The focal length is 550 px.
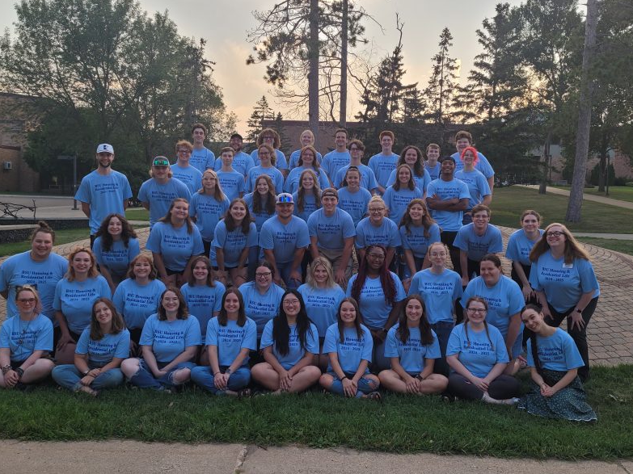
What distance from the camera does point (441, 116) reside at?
100ft

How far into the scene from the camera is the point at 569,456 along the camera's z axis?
14.0 feet

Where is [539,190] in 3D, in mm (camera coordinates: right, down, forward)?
(16333, -3439, 39903)

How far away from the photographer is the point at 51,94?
38191mm

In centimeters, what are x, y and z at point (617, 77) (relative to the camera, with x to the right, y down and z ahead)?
(1117, -592, 2014)

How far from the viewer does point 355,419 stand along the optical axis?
476 cm

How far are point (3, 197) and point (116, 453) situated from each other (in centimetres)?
4336

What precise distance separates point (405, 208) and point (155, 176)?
133 inches

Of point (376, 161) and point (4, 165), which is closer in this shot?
point (376, 161)

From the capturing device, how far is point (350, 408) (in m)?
5.02

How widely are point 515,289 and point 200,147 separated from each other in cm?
544

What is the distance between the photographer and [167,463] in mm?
4078

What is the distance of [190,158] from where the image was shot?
8855 mm

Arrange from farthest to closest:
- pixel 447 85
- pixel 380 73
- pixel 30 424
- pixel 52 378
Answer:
pixel 447 85 → pixel 380 73 → pixel 52 378 → pixel 30 424

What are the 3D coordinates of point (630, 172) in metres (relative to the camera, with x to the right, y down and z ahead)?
(34.64, -7.13, 59.94)

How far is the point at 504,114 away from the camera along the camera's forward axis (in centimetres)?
3010

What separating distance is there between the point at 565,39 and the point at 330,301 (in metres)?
24.3

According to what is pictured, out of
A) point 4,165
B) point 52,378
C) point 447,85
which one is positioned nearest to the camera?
point 52,378

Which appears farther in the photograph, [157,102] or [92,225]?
[157,102]

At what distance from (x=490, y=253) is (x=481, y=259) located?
647 millimetres

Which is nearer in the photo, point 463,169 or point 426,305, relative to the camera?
point 426,305

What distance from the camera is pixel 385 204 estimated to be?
283 inches

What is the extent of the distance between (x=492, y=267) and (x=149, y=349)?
364 cm
